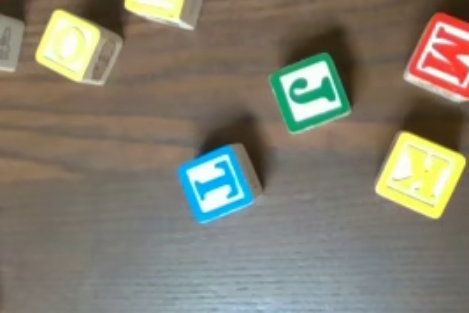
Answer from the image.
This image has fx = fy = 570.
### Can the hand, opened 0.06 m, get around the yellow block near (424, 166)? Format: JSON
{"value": true}

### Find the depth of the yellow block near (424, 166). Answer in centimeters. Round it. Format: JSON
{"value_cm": 25}

